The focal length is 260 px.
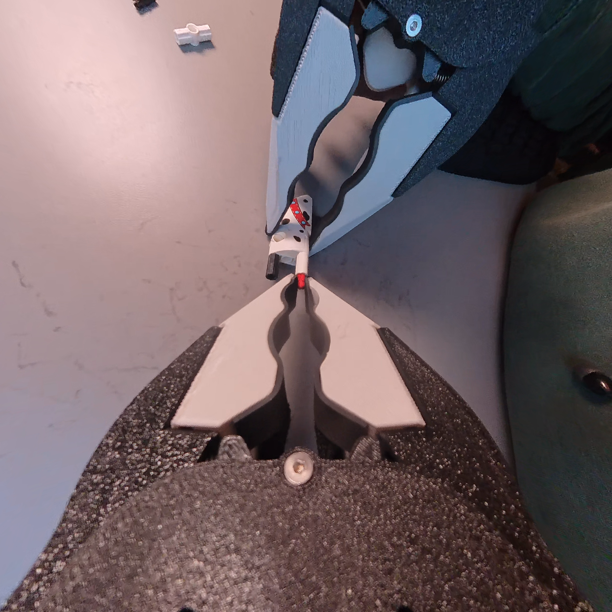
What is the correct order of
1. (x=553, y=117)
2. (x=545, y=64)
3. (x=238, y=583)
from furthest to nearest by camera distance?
(x=553, y=117) → (x=545, y=64) → (x=238, y=583)

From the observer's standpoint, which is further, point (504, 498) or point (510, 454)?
point (510, 454)

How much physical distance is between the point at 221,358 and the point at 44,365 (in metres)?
0.110

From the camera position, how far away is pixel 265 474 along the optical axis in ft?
0.167

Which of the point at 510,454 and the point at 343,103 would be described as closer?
the point at 343,103

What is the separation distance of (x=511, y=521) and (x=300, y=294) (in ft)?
0.338

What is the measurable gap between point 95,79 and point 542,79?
0.324m

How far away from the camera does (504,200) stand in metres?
0.252

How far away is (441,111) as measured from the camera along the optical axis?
114 millimetres

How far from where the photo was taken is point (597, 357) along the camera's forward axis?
6.34 inches

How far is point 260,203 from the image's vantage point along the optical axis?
175 mm

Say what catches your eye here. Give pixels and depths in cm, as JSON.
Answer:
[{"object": "panel", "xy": [296, 225], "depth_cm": 16.8}, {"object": "white connector", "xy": [192, 33], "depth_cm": 17.3}]

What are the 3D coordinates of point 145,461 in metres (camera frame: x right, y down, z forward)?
(-0.035, 0.034, 0.057)

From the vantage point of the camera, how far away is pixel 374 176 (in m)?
0.133

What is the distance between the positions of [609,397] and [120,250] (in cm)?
29.7

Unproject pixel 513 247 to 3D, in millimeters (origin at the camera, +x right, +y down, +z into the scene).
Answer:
(188, -53, 234)

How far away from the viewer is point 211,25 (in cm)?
18.6

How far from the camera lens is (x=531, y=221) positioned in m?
0.226
